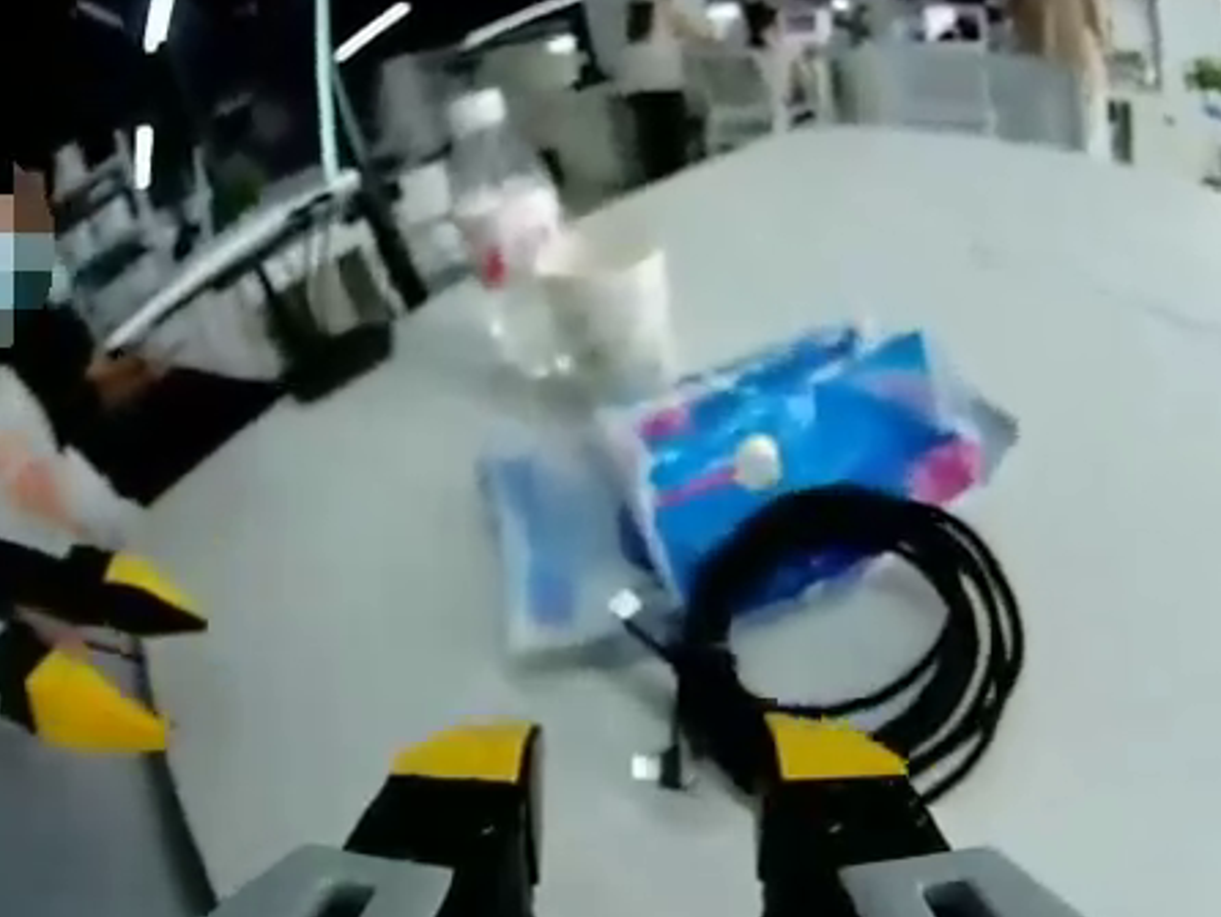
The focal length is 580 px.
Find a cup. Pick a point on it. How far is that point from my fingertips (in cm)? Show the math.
Where the fingertips would meet: at (675, 701), depth: about 12.8 cm
Cup: at (606, 286), depth: about 25.1 cm
Ahead = object depth - fingertip depth = 25.1 - 12.8 = 12.3 cm
Right of the fingertips: about -2.1 cm
Down from the fingertips: about -13.5 cm
Total distance = sqrt(ahead^2 + right^2 + down^2) = sqrt(12.3^2 + (-2.1)^2 + (-13.5)^2) = 18.4 cm
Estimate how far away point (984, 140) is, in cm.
70.7
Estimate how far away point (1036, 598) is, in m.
0.162
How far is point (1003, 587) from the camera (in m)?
0.138
